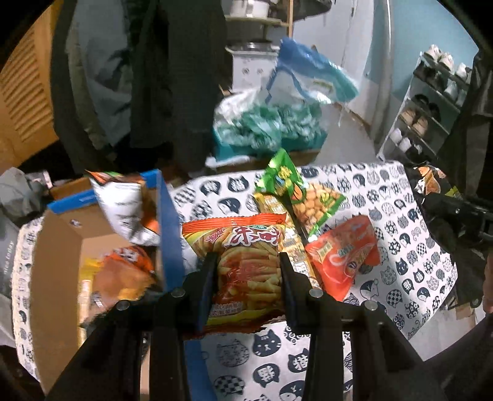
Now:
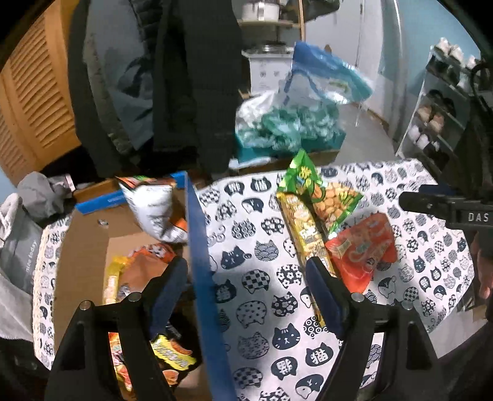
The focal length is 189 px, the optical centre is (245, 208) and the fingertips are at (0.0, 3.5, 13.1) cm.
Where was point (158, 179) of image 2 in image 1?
[127, 175]
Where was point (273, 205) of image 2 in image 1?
[250, 205]
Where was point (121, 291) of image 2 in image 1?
[92, 298]
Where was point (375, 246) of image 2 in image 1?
[357, 249]
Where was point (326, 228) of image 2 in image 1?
[306, 231]
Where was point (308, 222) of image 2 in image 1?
[288, 224]
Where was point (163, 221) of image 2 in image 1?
[132, 222]
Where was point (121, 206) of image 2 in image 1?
[93, 206]
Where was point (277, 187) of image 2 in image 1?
[255, 187]
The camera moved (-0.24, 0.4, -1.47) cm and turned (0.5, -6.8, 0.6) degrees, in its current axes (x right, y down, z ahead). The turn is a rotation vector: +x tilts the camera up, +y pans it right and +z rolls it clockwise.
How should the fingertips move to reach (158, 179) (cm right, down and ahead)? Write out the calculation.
In image 1: (127, 175)
Lens distortion: too large to triangulate
Depth by eye: about 20.1 cm
Right of the camera: about -10.0 cm
Down from the camera: about -3.4 cm
From the fingertips = (right, down, depth) - fingertips = (-10.0, -3.4, 20.1) - (0.0, 3.5, 13.1) = (-10.0, -6.9, 7.0) cm
Between the fingers? no
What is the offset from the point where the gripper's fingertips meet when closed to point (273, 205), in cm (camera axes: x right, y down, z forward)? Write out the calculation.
In image 1: (250, 205)
Lens distortion: small
Without the rotation = (250, 205) rotated by (-0.5, 6.8, -0.6) degrees = (273, 206)
Parallax in y = 206 - 205 = 1 px, too small to triangulate
Depth by eye: about 33.9 cm
Right of the camera = (x - centre x) * depth / focal length = (273 - 245) * 33.9 / 189 = 5.0 cm
Down from the camera = (y - centre y) * depth / focal length = (205 - 208) * 33.9 / 189 = -0.5 cm
From the fingertips = (right, down, depth) - fingertips = (5.0, -0.5, 33.9) - (0.0, 3.5, 13.1) = (5.0, -4.0, 20.8) cm
Between the fingers? no
